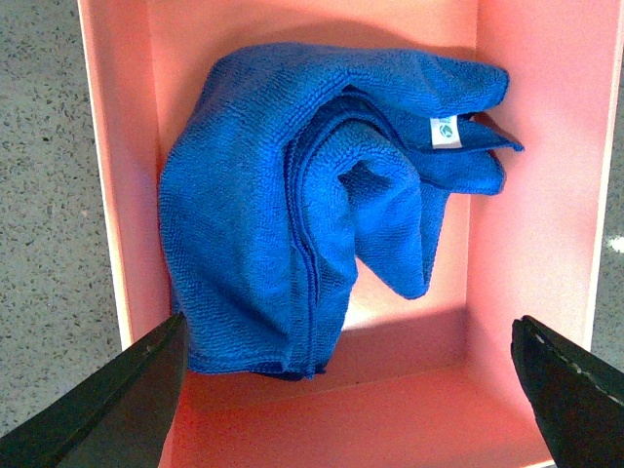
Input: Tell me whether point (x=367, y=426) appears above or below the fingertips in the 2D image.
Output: below
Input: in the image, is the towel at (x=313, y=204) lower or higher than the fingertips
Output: higher
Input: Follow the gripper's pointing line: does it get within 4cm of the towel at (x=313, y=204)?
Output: yes
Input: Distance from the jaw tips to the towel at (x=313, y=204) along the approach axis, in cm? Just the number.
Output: 10.8
